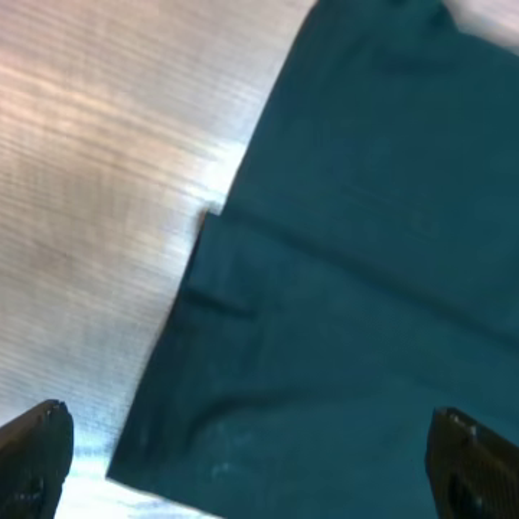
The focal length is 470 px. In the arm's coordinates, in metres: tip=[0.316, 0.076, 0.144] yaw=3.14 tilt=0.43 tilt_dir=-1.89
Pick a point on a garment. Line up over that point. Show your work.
Garment: pixel (450, 258)
Going straight down, the gripper lands at: (208, 310)
Gap right in the picture ~ 0.136 m
Gap up in the picture ~ 0.027 m
Picture right, in the arm's axes = (cos(yaw), sin(yaw)) = (cos(3.14), sin(3.14)) = (-1.000, 0.002)
Picture up, in the arm's axes = (-sin(yaw), cos(yaw)) = (-0.002, -1.000)
Move = gap right * picture right + gap up * picture up = 0.136 * (-1.000, 0.002) + 0.027 * (-0.002, -1.000) = (-0.136, -0.027) m
Goal = tip + move = (0.316, 0.076) + (-0.136, -0.027) = (0.180, 0.049) m
Distance to move = sqrt((-0.136)**2 + (-0.027)**2) = 0.139 m
Already lined up (within 0.02 m)? 0.139 >= 0.02, so no
